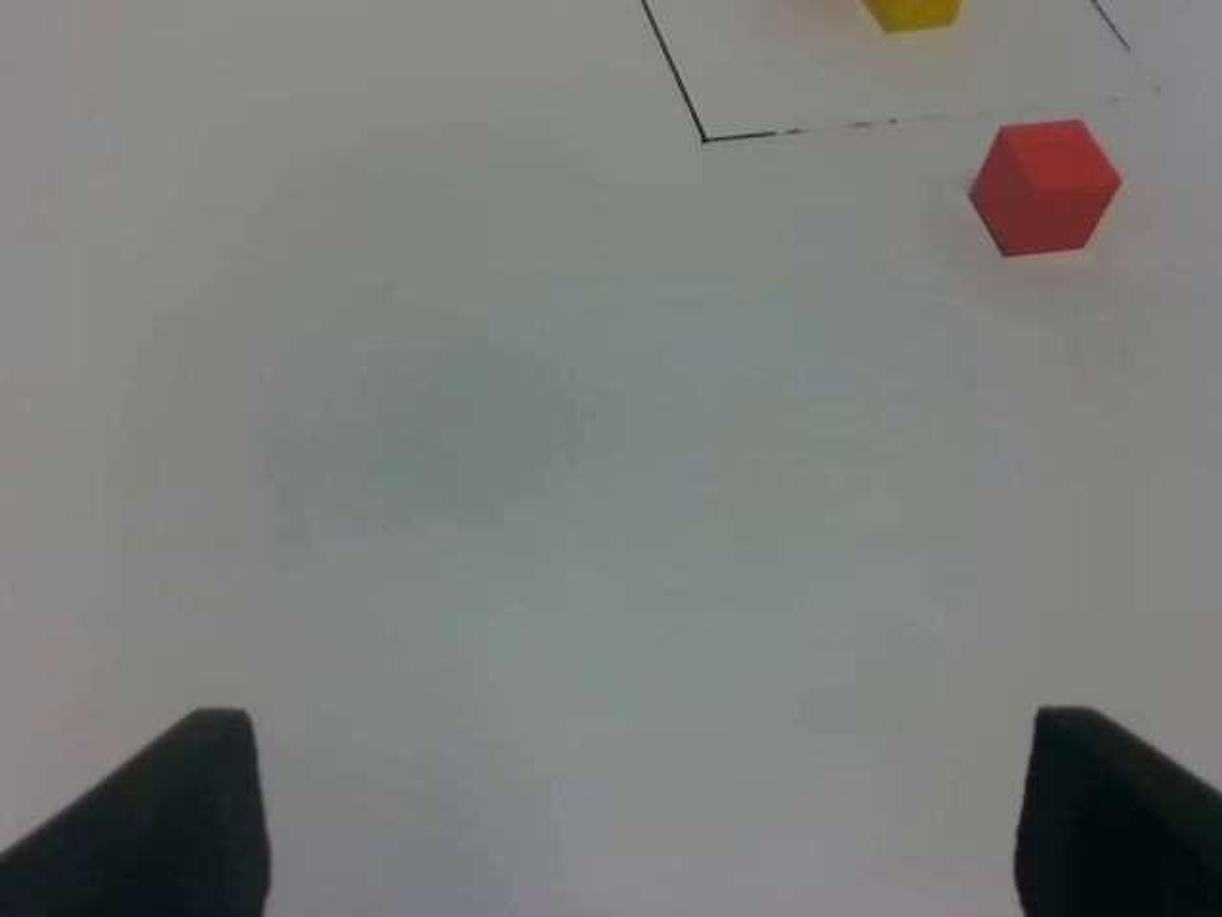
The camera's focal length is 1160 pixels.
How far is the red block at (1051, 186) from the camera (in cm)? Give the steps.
Actual span ≈ 6.0 cm
Edges: (970, 196), (1120, 179)
Span in pixels = √((1120 − 970)² + (196 − 179)²) = 151 px
Distance = focal length × actual span / span in pixels = 1160 × 6.0 / 151 = 46.1 cm
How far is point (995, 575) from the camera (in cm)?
39.3
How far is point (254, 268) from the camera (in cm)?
44.9
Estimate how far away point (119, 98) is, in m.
0.50
